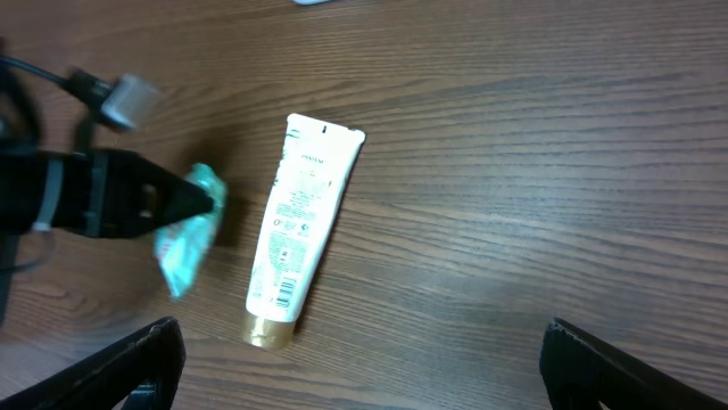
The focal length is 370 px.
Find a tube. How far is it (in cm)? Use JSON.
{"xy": [322, 144], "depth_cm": 35.0}
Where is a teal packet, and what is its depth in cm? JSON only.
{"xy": [183, 240], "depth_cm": 35.3}
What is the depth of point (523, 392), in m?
0.281
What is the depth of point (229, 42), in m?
0.443
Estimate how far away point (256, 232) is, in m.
0.392
